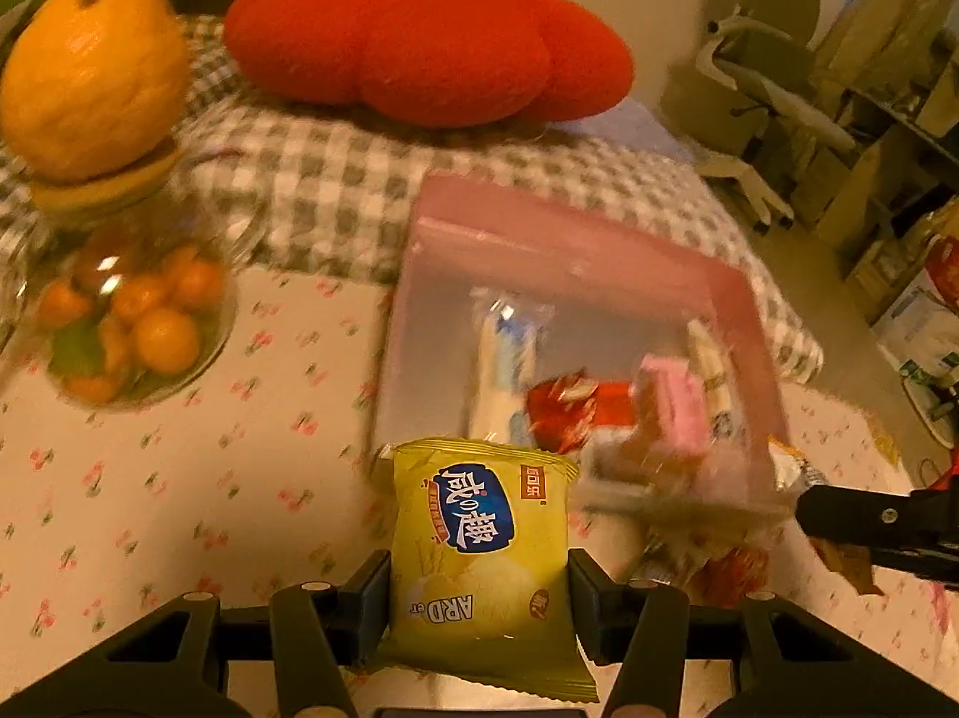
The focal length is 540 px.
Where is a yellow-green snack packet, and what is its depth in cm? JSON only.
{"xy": [483, 561], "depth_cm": 13.3}
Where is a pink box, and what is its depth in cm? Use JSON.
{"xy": [577, 236], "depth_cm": 35.4}
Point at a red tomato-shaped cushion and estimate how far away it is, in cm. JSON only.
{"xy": [425, 40], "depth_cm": 28.0}
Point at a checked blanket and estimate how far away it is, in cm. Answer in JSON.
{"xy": [339, 178], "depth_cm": 32.6}
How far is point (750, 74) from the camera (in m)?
1.270
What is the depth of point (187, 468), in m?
0.245
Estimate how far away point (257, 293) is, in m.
0.324
